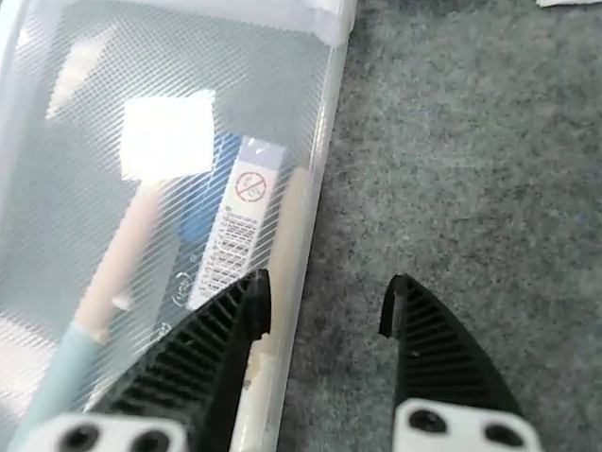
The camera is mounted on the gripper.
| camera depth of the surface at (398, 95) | 14 centimetres |
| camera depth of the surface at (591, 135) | 14 centimetres |
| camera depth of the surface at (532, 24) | 14 centimetres |
